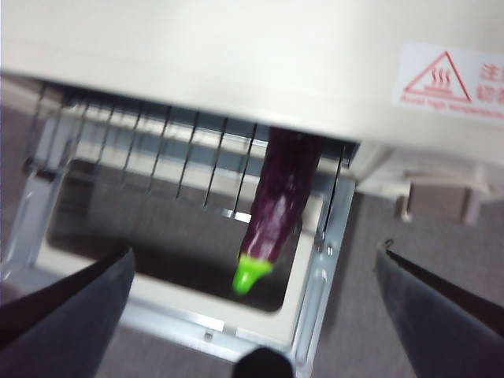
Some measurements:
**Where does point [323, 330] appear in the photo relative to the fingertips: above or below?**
below

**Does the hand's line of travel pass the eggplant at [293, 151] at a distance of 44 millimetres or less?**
yes

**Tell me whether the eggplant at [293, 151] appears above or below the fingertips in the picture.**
above

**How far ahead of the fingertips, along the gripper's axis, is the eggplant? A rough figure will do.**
99 millimetres

